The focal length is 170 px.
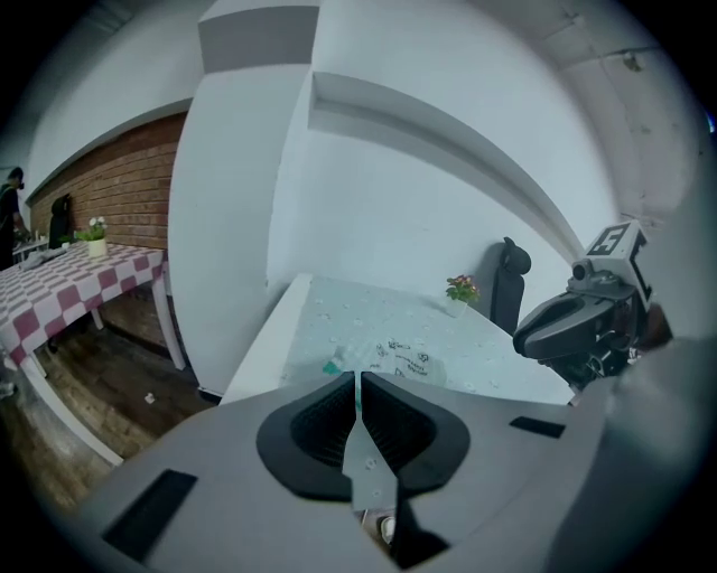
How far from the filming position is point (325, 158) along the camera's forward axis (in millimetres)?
546

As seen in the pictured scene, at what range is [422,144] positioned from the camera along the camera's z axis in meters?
0.567

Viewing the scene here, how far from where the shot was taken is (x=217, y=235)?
430 millimetres

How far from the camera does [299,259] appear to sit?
664 millimetres

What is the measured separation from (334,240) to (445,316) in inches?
20.15

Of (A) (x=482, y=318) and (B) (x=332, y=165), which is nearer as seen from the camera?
(B) (x=332, y=165)

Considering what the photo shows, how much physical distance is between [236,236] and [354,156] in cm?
51.5

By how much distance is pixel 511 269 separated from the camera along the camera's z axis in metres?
0.720

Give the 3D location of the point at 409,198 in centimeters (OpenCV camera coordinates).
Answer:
(21.7, -37.1, 64.4)

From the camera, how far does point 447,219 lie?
0.697m

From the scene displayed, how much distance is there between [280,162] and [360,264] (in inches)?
18.47

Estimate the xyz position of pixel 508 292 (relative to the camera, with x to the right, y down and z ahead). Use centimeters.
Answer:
(78.5, 2.9, 71.2)

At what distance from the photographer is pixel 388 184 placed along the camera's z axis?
2.009 feet

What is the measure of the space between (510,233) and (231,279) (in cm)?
137.5

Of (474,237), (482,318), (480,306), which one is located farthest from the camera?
(480,306)

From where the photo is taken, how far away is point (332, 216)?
627 mm

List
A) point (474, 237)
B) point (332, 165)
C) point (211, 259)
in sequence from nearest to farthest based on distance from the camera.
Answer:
point (211, 259) < point (332, 165) < point (474, 237)

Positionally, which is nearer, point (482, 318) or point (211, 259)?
point (211, 259)

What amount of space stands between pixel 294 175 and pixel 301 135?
0.151 meters

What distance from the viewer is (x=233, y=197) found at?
0.401 meters

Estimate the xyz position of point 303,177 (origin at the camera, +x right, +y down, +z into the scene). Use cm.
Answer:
(-20.7, -41.7, 55.9)

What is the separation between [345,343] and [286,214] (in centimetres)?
49.5

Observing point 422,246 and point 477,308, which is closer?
point 422,246
